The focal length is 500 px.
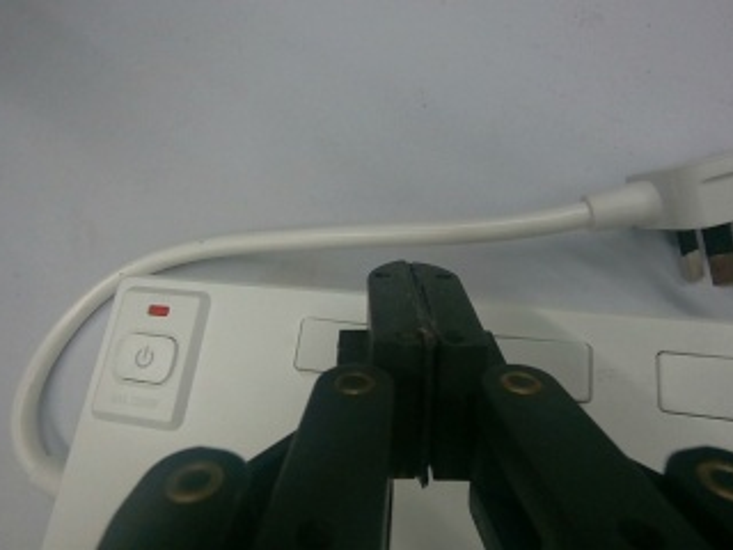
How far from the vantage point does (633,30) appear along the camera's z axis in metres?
0.172

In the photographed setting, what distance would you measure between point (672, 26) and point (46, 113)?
0.252 meters

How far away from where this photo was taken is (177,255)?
17.4 centimetres

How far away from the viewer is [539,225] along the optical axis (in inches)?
5.26

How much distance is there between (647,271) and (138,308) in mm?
151

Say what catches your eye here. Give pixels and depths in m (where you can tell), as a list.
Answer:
- short white cable [340, 241]
- power button [145, 356]: 0.142 m

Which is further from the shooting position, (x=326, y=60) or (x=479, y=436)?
(x=326, y=60)

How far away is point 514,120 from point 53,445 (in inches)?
7.56

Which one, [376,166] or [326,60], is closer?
[376,166]

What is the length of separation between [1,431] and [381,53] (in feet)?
0.639

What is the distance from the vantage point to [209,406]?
0.444 feet

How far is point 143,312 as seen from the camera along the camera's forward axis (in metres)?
0.147

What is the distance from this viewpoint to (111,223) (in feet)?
0.629

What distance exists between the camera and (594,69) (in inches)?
6.71

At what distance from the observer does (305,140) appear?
0.186 metres

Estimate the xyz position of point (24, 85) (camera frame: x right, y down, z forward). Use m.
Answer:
(-0.158, -0.087, 0.227)

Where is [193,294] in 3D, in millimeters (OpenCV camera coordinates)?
(-51, 6, 146)

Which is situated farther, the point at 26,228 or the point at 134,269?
the point at 26,228
